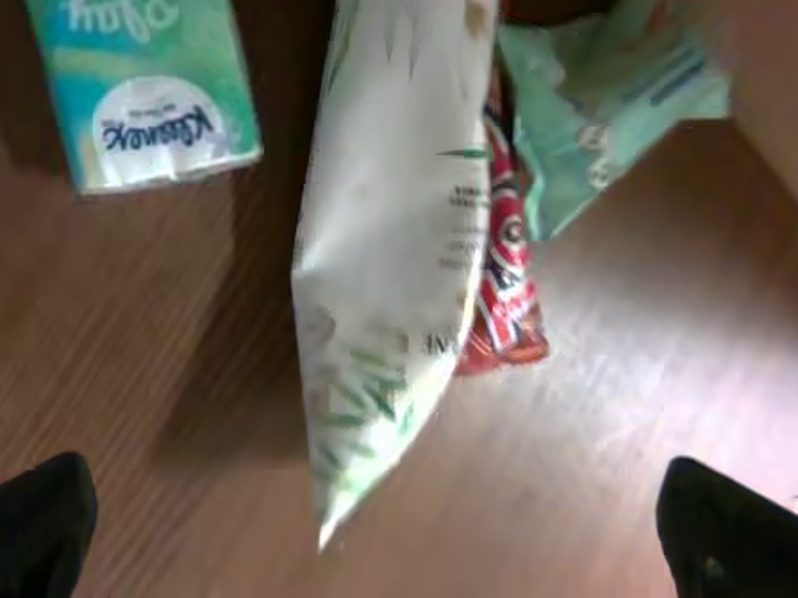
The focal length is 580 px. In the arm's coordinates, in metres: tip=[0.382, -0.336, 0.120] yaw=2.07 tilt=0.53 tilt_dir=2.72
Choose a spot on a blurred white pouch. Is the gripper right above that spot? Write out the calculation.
Blurred white pouch: pixel (386, 240)
Going straight down, the gripper lands at: (224, 333)
Error right in the image ≈ 0.042 m
Error up in the image ≈ 0.035 m
Image right, in the arm's axes = (cos(yaw), sin(yaw)) = (cos(2.07), sin(2.07)) = (-0.479, 0.878)
Image up, in the arm's axes = (-sin(yaw), cos(yaw)) = (-0.878, -0.479)
Move = error right * image right + error up * image up = 0.042 * (-0.479, 0.878) + 0.035 * (-0.878, -0.479) = (-0.051, 0.020) m
New position = tip + move = (0.382, -0.336) + (-0.051, 0.020) = (0.331, -0.316) m
Distance to move = sqrt((-0.051)^2 + 0.020^2) = 0.055 m
Lined up (within 0.02 m)? 0.055 >= 0.02, so no
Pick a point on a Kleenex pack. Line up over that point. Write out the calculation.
Kleenex pack: pixel (136, 72)
Going straight down, the gripper lands at: (224, 333)
Error right in the image ≈ -0.028 m
Error up in the image ≈ 0.080 m
Image right, in the arm's axes = (cos(yaw), sin(yaw)) = (cos(2.07), sin(2.07)) = (-0.479, 0.878)
Image up, in the arm's axes = (-sin(yaw), cos(yaw)) = (-0.878, -0.479)
Move = error right * image right + error up * image up = -0.028 * (-0.479, 0.878) + 0.080 * (-0.878, -0.479) = (-0.057, -0.063) m
New position = tip + move = (0.382, -0.336) + (-0.057, -0.063) = (0.325, -0.399) m
Distance to move = sqrt((-0.057)^2 + (-0.063)^2) = 0.085 m
Lined up before moving (within 0.02 m)? 0.085 >= 0.02, so no
